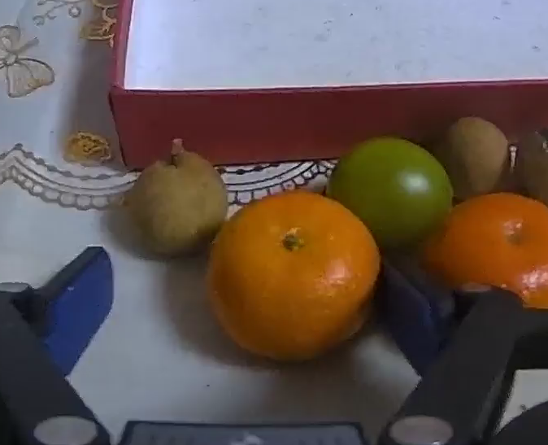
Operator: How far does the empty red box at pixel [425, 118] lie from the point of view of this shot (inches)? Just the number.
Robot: 7.7
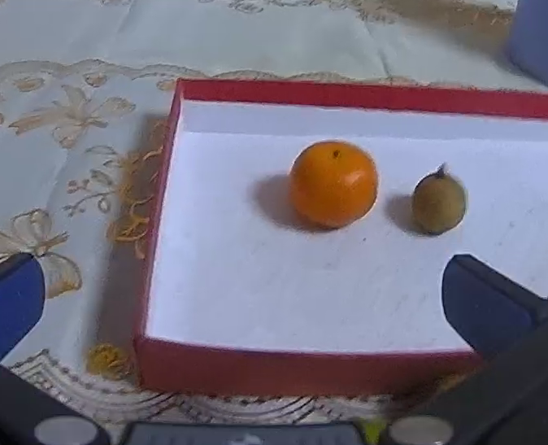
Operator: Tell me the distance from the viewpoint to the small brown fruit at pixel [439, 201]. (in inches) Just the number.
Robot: 11.7
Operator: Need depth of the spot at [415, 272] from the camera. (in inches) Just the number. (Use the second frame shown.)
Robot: 11.3
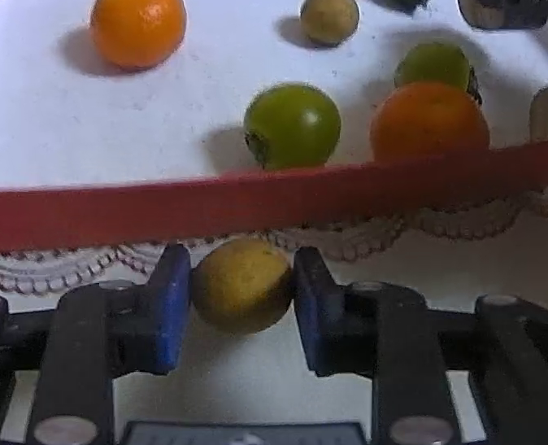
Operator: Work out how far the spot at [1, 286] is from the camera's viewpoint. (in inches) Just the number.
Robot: 7.4
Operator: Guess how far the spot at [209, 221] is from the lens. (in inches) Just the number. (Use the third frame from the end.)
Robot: 6.8
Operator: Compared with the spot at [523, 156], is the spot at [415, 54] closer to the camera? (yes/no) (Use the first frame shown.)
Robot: No
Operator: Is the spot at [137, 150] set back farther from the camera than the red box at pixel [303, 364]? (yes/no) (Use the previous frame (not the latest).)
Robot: Yes
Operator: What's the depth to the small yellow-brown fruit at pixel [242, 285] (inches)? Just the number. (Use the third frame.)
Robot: 5.5
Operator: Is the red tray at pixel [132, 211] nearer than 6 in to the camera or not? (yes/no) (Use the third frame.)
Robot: No
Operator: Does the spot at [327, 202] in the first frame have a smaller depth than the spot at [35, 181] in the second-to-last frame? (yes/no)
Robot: Yes
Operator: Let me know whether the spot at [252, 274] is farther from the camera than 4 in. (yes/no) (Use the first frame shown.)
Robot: Yes
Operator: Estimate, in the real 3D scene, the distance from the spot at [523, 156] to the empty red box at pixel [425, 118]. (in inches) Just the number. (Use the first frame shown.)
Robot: 1.4
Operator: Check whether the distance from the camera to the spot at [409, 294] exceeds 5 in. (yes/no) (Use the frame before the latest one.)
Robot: Yes
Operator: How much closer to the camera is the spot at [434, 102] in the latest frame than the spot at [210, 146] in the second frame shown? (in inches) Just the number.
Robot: 5.3
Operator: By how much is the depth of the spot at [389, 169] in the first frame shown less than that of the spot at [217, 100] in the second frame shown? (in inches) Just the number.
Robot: 7.4
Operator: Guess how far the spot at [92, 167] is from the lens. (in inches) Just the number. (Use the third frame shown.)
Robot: 8.9
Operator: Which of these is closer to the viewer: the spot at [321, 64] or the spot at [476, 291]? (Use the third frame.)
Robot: spot at [476, 291]
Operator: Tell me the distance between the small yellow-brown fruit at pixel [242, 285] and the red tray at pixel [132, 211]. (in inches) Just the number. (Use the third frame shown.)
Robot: 2.6
